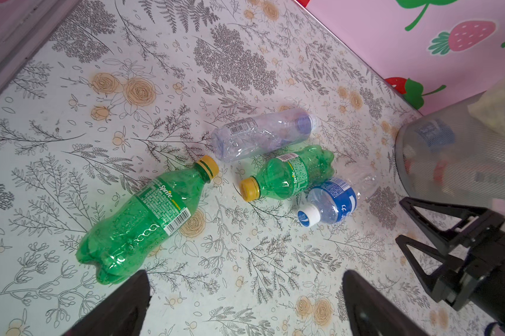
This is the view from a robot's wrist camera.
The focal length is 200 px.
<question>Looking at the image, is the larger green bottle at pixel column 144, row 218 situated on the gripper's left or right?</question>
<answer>Left</answer>
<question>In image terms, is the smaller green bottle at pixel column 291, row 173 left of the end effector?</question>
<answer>No</answer>
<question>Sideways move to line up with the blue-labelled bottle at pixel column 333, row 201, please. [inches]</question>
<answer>5.3in to the right</answer>
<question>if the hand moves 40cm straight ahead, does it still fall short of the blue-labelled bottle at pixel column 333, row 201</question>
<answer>No</answer>
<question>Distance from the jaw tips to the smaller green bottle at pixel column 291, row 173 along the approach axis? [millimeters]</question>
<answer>187mm</answer>
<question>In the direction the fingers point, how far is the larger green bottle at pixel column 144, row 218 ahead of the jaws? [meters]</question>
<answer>0.099m</answer>
